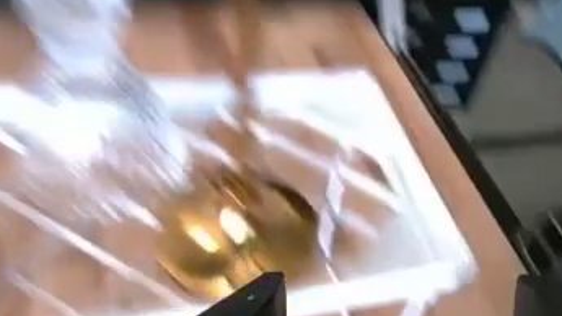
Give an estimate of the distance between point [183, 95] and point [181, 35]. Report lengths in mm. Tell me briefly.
Measured in 3D, the distance from point [183, 95] to point [181, 35] is 345 millimeters.
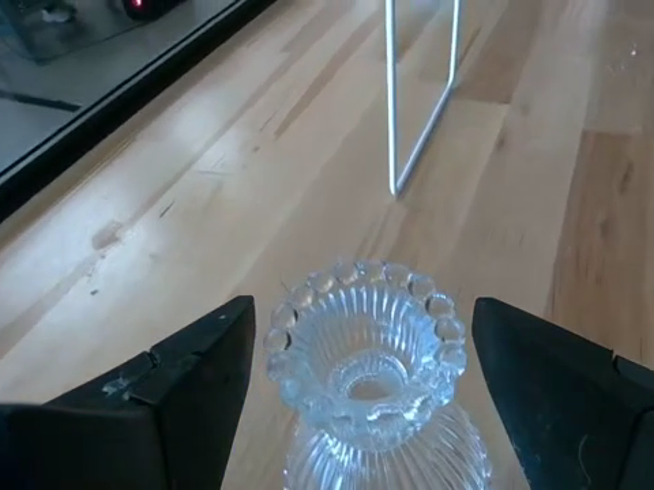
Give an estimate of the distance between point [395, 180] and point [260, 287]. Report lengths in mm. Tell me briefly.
Measured in 3D, the distance from point [395, 180] to point [260, 287] is 97 millimeters.
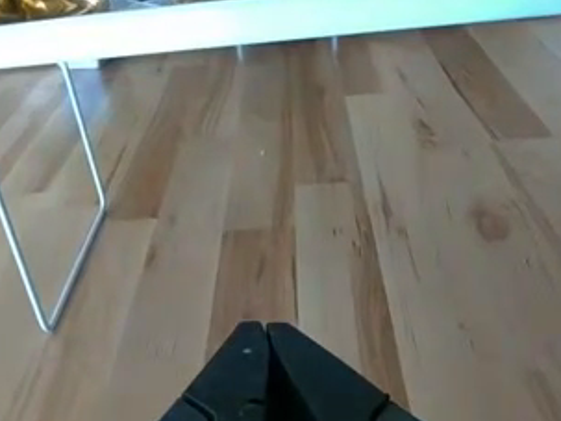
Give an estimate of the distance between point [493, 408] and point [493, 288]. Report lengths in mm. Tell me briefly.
Measured in 3D, the distance from point [493, 408] to point [493, 288] is 75 millimeters.
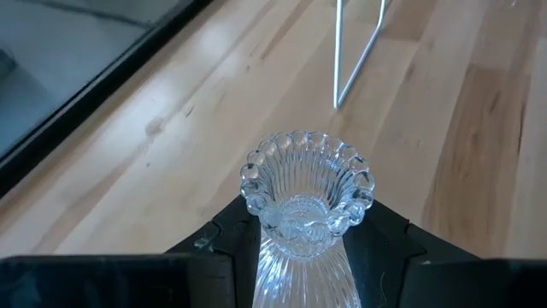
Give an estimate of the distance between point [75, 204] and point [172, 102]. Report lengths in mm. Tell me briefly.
Measured in 3D, the distance from point [75, 204] to point [172, 102] is 129 millimeters.
